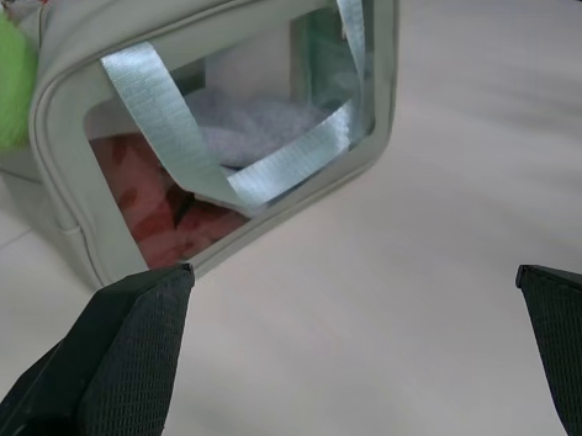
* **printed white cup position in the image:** not in frame
* **3D dist pixel (146, 118) to the mint webbing handle at (206, 176) (centimeters):** 4.3
